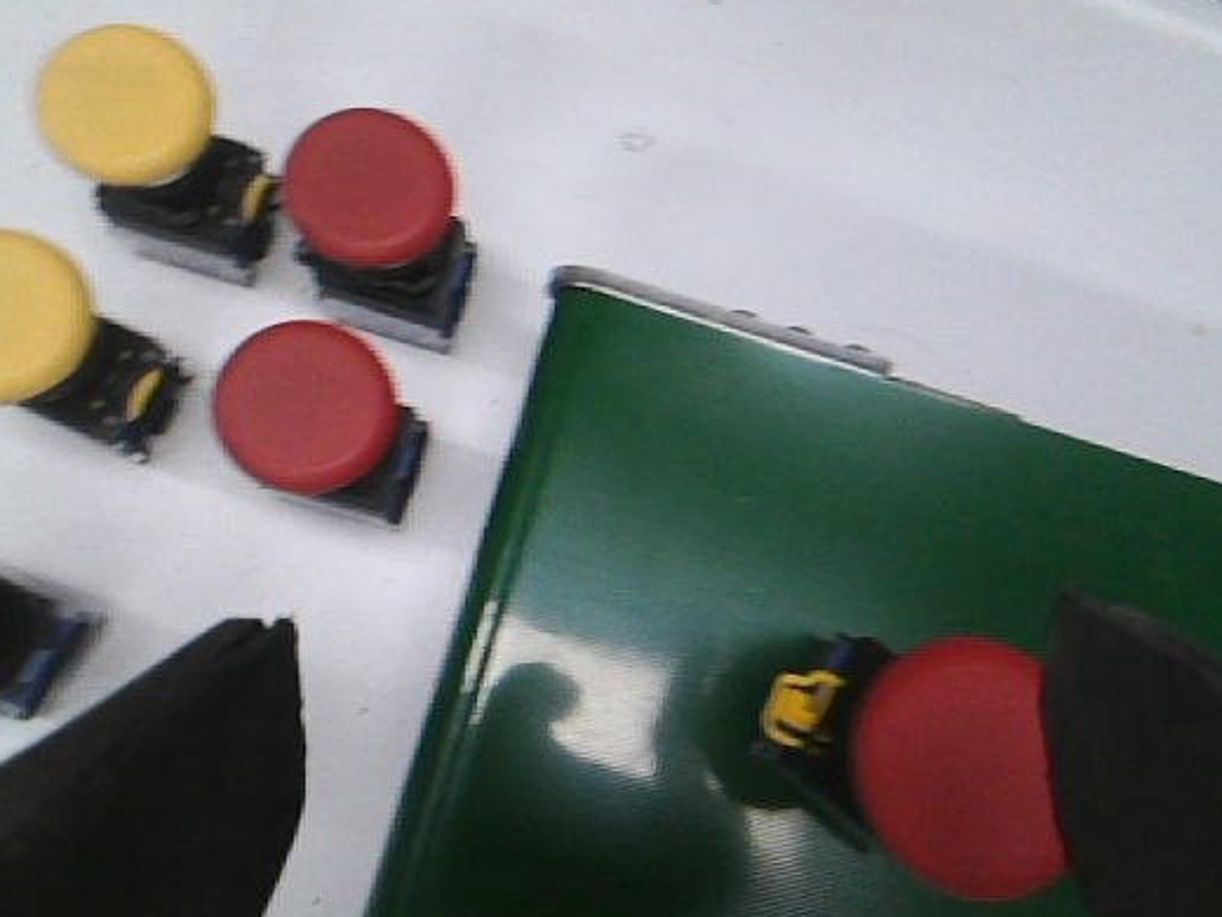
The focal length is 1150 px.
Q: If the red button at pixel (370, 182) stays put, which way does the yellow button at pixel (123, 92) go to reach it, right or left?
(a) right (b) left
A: (a) right
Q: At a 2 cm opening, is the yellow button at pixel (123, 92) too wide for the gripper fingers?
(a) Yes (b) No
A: (a) Yes
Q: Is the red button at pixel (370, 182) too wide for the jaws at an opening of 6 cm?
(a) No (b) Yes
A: (a) No
